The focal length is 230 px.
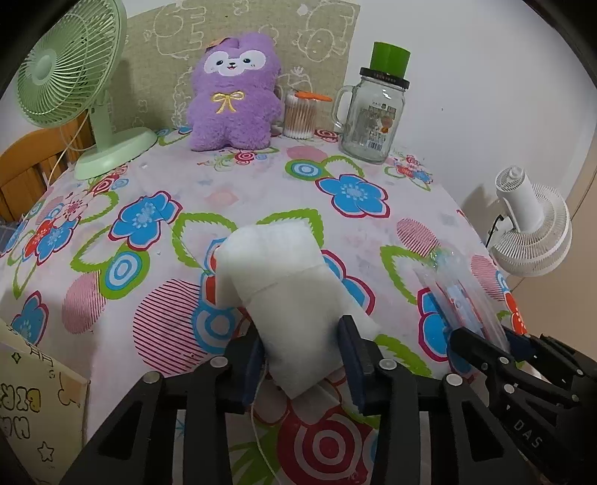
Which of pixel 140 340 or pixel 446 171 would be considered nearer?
pixel 140 340

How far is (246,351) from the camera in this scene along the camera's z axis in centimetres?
8.5

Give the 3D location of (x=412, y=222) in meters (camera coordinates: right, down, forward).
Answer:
(0.118, -0.040, 0.222)

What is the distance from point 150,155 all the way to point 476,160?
2.364 feet

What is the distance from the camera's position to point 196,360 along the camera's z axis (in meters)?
0.11

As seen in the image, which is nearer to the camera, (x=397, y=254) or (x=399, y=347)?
(x=399, y=347)

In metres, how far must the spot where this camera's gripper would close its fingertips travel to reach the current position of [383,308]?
0.06

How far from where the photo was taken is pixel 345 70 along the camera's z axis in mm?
304

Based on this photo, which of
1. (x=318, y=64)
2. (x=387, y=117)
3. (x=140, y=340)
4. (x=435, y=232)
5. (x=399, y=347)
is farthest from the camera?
(x=318, y=64)

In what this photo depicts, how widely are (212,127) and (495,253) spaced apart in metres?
0.68

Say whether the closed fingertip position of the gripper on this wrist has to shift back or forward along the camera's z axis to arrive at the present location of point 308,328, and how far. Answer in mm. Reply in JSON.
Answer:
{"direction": "back", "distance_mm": 24}

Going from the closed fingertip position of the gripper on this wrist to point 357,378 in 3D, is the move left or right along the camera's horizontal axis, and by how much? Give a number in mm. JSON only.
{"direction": "right", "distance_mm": 21}

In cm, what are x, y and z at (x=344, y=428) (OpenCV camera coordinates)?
(2.3, 8.8, 9.6)

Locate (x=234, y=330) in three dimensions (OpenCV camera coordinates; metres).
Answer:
(-0.039, 0.041, 0.126)

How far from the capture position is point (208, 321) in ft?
0.42

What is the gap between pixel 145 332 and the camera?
11.3 cm

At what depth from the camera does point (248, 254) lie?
0.11 m

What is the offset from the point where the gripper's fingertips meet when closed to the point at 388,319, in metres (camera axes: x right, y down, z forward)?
(0.060, 0.005, 0.013)

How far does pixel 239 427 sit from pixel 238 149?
1.036 feet

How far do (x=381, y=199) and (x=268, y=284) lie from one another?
0.619 feet

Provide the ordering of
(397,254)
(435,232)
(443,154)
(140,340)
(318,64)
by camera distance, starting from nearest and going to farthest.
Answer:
(140,340), (397,254), (435,232), (318,64), (443,154)

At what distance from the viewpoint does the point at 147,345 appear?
108 mm

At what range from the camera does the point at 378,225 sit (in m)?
0.21

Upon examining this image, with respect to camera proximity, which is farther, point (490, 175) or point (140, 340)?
point (490, 175)

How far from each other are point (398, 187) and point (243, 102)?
233 mm

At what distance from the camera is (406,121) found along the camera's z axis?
1.246ft

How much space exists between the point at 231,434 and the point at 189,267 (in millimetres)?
112
